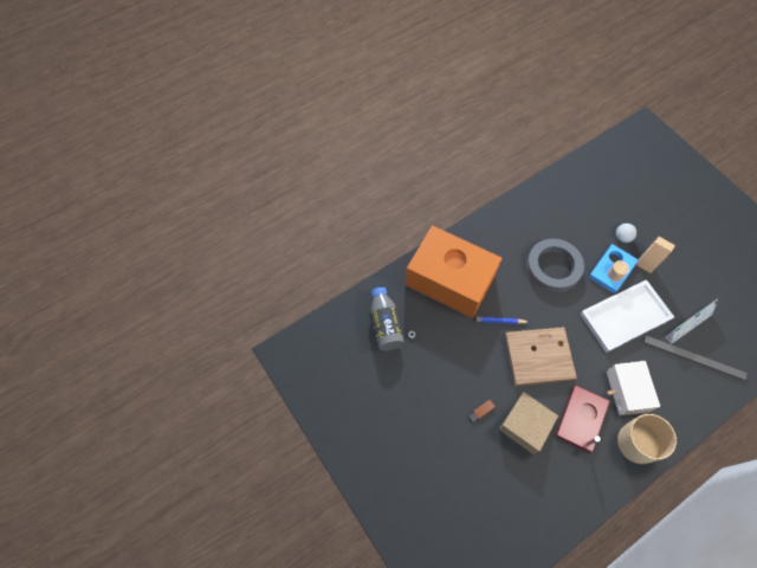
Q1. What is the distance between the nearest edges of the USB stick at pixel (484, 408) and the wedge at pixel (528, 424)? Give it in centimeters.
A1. Around 2.8 cm

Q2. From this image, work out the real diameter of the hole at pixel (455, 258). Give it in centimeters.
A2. Around 4.5 cm

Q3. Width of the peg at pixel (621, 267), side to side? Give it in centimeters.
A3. Around 3.0 cm

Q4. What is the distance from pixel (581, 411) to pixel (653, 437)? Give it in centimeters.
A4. Around 13.3 cm

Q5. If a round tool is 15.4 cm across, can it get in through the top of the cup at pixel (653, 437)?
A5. Nope

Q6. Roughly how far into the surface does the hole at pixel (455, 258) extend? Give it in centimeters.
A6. Around 1.1 cm

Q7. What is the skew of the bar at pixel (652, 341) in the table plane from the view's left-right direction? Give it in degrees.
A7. Around 23 degrees

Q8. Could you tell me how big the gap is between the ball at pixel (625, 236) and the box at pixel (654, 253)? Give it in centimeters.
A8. Around 3.8 cm

